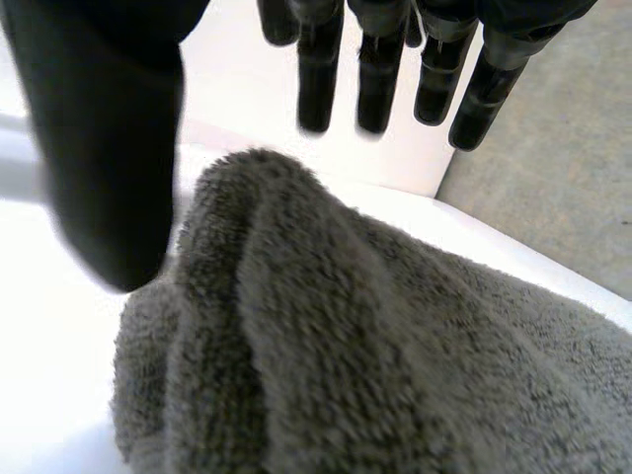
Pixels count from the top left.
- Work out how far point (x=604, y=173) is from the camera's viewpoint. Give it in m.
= 0.605
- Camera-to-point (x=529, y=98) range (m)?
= 0.727
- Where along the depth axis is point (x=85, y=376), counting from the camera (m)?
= 0.151
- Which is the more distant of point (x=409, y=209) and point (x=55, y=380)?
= point (x=409, y=209)
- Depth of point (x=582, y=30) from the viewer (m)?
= 0.659
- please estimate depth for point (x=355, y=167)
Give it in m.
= 0.742
